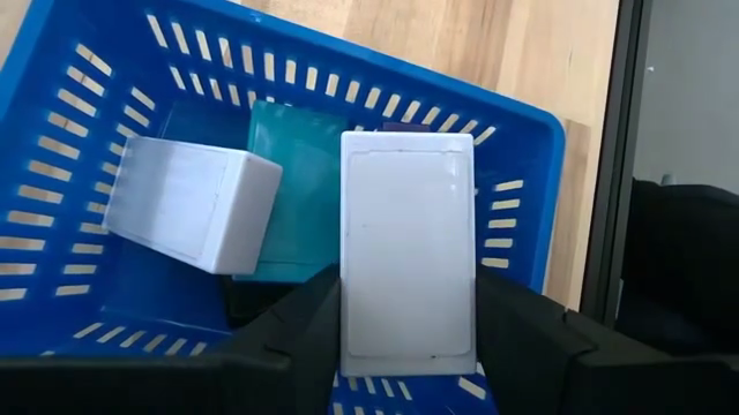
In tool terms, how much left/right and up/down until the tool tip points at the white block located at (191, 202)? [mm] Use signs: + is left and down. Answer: 62, -22
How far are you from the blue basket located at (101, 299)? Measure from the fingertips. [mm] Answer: 111
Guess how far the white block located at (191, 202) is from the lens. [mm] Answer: 106
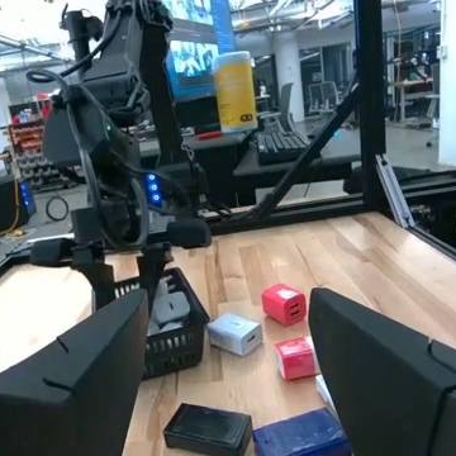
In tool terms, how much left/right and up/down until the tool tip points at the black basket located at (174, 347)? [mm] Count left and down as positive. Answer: 30, 182
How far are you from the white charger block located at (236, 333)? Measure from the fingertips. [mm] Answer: 320
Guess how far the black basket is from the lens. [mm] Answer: 392
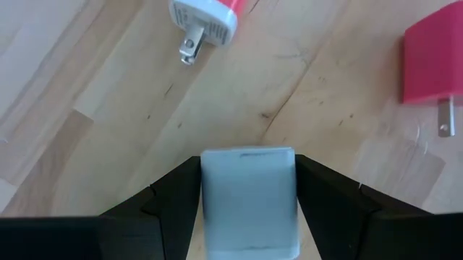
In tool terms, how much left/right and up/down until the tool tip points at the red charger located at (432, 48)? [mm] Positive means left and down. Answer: -79, -54
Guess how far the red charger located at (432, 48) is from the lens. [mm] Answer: 103
